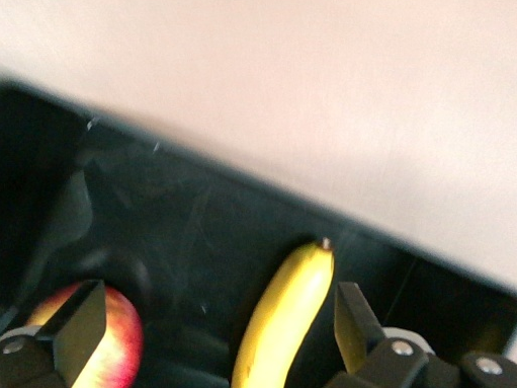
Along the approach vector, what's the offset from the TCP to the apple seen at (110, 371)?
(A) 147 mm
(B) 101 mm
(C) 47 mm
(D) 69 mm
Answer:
(D)
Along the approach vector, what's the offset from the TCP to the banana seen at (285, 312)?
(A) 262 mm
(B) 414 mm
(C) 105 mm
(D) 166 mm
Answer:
(C)
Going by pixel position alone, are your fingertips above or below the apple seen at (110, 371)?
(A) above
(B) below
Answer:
(A)
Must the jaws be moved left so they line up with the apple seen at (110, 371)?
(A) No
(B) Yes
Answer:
(B)
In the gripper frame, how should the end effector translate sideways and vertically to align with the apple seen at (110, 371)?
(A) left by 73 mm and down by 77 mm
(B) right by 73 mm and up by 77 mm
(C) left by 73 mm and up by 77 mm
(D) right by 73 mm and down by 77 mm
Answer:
(A)
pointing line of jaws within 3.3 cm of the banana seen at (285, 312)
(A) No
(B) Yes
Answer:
(A)
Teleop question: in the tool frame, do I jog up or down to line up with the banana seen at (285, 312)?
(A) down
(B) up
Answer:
(A)
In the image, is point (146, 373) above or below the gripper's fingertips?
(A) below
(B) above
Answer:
(A)
